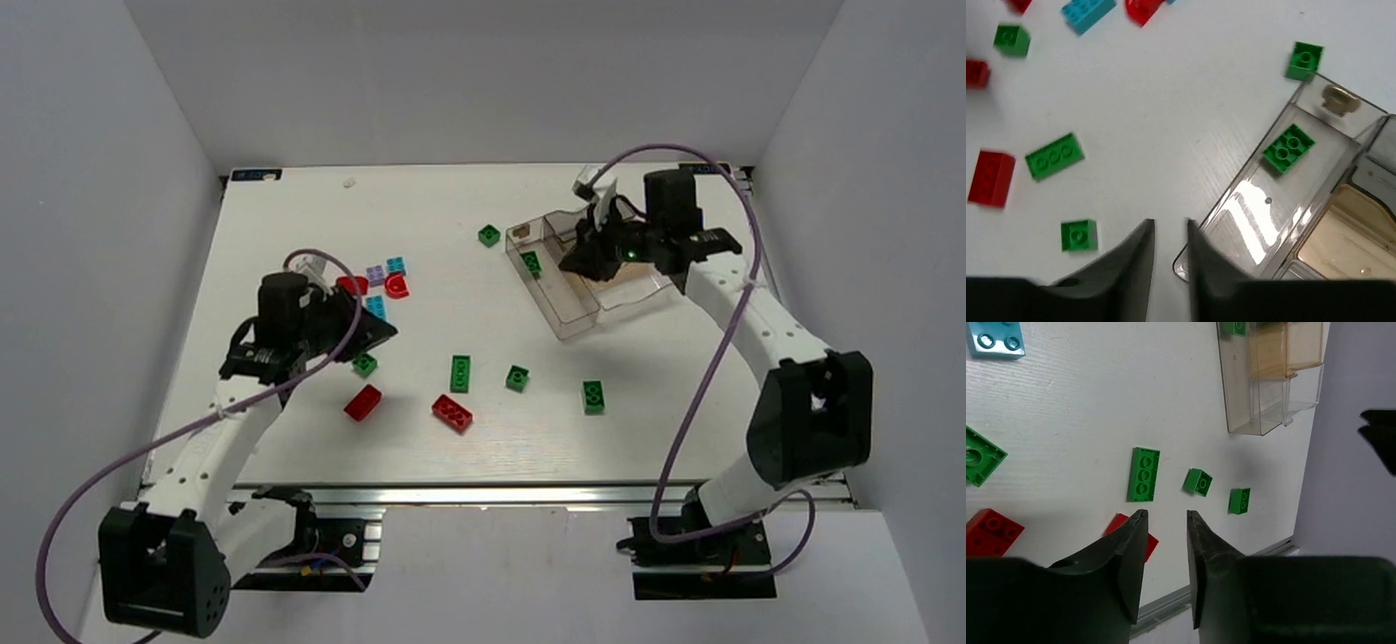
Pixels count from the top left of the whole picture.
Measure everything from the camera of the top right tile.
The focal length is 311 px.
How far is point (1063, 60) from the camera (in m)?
0.39
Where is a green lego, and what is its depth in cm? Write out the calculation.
Position in the image: (1288, 148)
Opposite edges: (1276, 138), (1298, 160)
Size in the image = sqrt((1298 - 1276)**2 + (160 - 138)**2) = 31 px
Real size ~ 3.2 cm
Distance from the camera = focal length * real size / size in the image = 311 * 3.2 / 31 = 32.1 cm
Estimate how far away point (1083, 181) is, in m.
0.36
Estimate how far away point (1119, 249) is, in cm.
10.5
